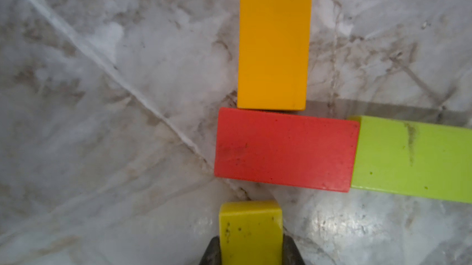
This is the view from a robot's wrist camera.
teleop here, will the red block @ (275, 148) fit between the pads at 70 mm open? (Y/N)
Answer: Y.
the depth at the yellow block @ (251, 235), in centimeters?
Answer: Its depth is about 8.2 cm.
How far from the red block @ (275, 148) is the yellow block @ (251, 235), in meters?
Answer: ~0.037 m
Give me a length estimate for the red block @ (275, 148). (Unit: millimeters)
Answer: 61 mm end to end.
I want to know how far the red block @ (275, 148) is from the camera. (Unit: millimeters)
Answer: It's about 84 mm away.
